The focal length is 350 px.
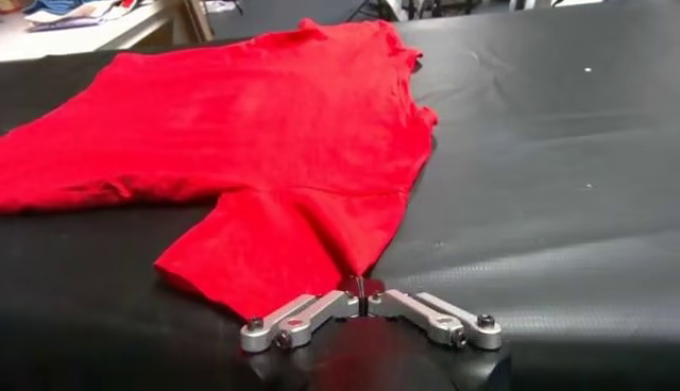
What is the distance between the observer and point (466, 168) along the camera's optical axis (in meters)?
0.31

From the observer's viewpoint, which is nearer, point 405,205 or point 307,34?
point 405,205

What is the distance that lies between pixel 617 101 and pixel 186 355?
448 mm

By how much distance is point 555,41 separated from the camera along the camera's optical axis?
474mm

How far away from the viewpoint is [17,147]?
0.40m

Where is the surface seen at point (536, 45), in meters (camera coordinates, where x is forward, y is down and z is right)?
(0.475, -0.214, 0.266)

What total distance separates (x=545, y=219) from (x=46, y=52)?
3.275ft

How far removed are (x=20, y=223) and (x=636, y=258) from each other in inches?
19.58

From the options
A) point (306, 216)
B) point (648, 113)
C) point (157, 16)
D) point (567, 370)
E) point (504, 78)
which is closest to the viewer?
point (567, 370)

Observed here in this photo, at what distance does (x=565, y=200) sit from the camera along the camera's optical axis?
0.27 m

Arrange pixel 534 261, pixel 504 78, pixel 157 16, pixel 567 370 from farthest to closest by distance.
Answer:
pixel 157 16 → pixel 504 78 → pixel 534 261 → pixel 567 370

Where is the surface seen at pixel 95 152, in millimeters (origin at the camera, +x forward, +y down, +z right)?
(377, -53, -270)

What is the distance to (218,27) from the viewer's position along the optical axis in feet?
12.16

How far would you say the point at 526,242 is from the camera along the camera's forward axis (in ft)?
0.79

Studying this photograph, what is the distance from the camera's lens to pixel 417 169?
0.998 ft

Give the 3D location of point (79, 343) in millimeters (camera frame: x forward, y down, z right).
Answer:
(225, 93, -171)

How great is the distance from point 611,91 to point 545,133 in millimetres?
114

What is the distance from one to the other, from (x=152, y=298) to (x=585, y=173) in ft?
1.14

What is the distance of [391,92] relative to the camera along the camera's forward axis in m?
0.40

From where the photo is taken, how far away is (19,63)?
68.9 centimetres

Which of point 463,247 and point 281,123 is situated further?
point 281,123

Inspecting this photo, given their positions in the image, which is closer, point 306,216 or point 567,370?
point 567,370

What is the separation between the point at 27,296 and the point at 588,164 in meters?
0.45
